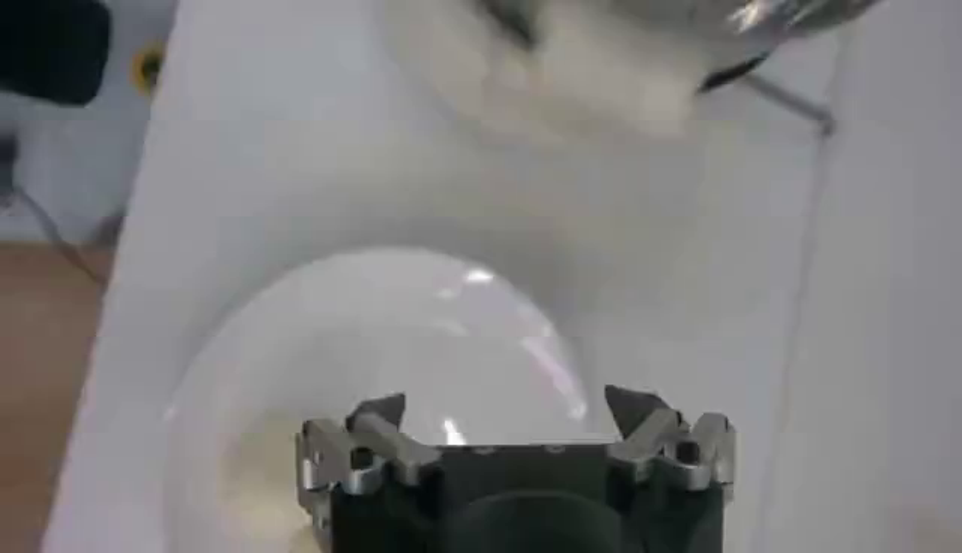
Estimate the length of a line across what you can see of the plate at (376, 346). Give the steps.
Real span ≈ 28.2 cm
Opposite edges: (167, 456), (548, 320)
Span in the image = √((548 - 167)² + (456 - 320)²) = 405 px
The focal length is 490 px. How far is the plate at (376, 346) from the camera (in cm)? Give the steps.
Distance = focal length · real span / span in the image = 490 · 28.2 / 405 = 34.1 cm
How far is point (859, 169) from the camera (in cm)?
51.5
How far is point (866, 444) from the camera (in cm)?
51.8
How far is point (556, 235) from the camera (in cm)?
41.9
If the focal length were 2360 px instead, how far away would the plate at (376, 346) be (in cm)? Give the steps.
Distance = focal length · real span / span in the image = 2360 · 28.2 / 405 = 164.3 cm
